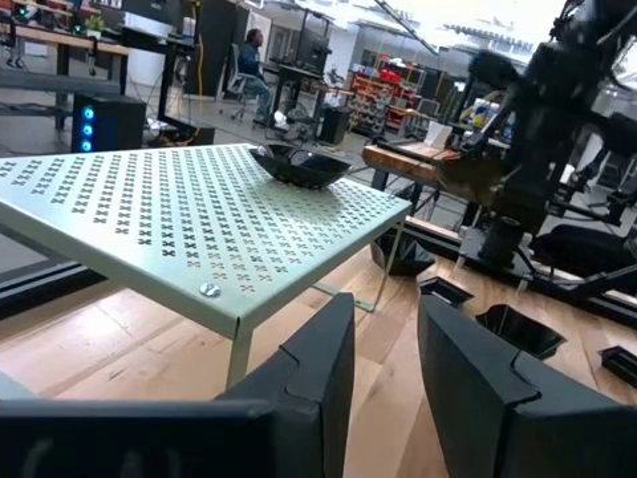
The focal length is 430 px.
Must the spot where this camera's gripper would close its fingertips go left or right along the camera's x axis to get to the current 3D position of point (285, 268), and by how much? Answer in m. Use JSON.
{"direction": "left", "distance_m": 0.036}

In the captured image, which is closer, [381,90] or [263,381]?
[263,381]

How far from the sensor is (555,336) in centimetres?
46.6

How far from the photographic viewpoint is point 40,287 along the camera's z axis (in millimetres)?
382

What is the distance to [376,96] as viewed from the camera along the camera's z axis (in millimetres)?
4487

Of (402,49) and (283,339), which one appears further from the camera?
(402,49)

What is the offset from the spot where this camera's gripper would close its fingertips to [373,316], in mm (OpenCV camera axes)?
(45, 69, 382)

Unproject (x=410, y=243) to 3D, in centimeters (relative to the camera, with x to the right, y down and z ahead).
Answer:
(14.4, 0.7, 65.7)

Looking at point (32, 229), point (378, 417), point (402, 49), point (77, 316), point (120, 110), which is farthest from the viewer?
point (402, 49)

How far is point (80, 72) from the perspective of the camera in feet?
9.982

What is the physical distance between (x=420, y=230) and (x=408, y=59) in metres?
4.196

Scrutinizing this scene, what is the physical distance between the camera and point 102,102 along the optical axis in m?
2.820

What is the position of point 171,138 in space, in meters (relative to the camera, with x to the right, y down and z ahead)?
(-1.146, -0.789, 3.497)

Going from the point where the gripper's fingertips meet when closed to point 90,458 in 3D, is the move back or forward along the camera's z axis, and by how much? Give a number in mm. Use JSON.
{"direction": "back", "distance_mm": 71}

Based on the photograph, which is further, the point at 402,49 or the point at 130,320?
the point at 402,49

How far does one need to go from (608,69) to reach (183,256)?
444 mm

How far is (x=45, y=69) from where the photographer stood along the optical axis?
3.035 m

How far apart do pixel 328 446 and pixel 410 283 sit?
553 mm

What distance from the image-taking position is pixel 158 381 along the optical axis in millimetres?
326

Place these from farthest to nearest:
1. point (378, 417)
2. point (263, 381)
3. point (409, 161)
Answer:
point (409, 161), point (378, 417), point (263, 381)

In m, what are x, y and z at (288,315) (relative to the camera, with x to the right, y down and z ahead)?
(-0.030, 0.080, 0.455)

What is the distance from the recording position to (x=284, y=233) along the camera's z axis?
0.284m

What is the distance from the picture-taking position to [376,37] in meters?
4.530

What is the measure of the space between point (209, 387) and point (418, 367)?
201mm

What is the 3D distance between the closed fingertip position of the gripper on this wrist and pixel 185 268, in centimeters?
13.0

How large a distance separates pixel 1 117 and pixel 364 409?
416.5cm

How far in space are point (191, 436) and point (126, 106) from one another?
10.751ft
